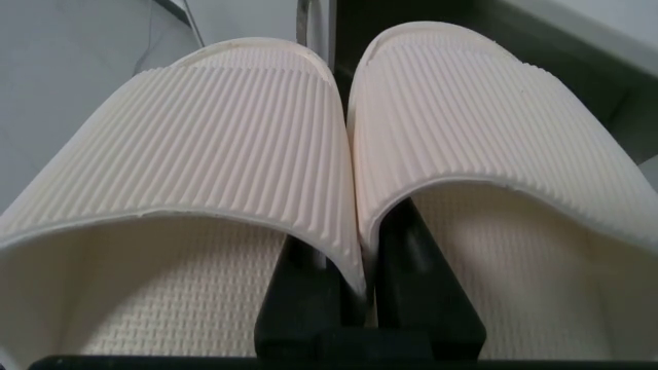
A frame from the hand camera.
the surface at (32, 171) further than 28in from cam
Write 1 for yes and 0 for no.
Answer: 1
